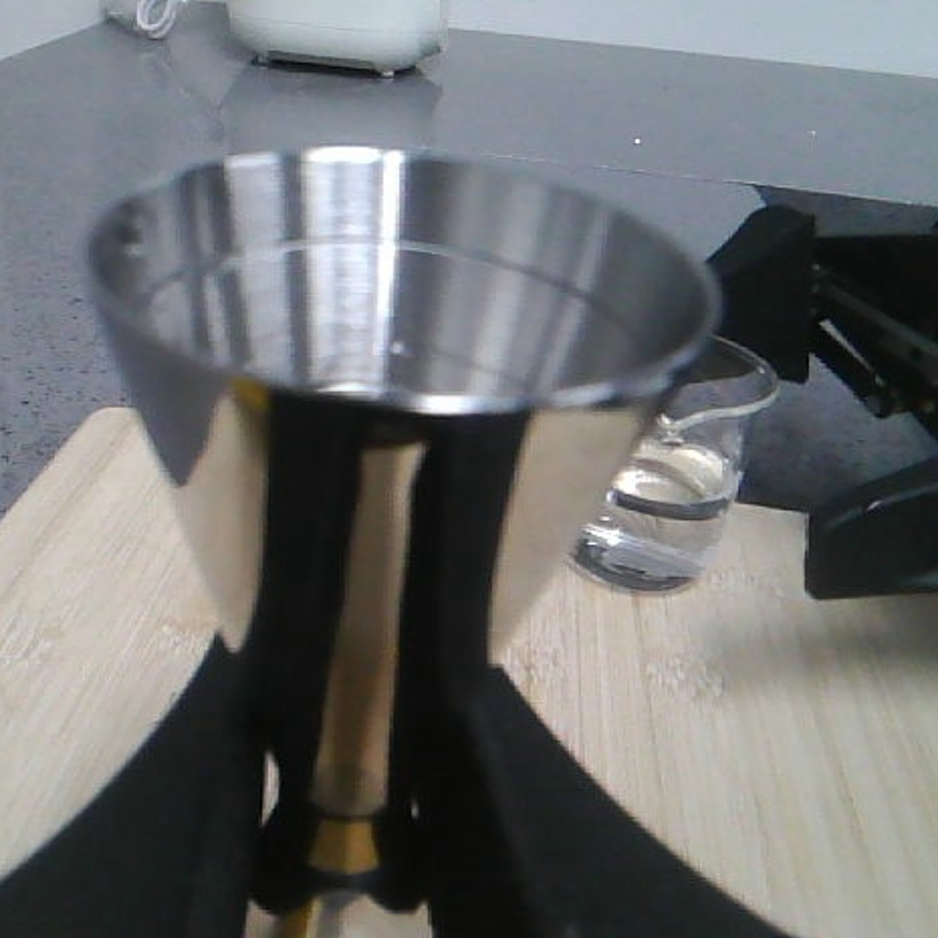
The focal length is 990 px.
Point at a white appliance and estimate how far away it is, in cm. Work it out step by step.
Position in the image: (380, 21)
Edge pixels: (230, 23), (446, 23)
Size in pixels = 446 − 230 = 216 px
Physical size ≈ 20.2 cm
Depth = focal length × physical size ÷ size in pixels = 990 × 20.2 ÷ 216 = 92.6 cm
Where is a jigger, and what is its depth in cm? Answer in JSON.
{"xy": [398, 362], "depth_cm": 9.5}
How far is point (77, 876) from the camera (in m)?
0.066
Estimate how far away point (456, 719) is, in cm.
8.9
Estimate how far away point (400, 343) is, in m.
0.095
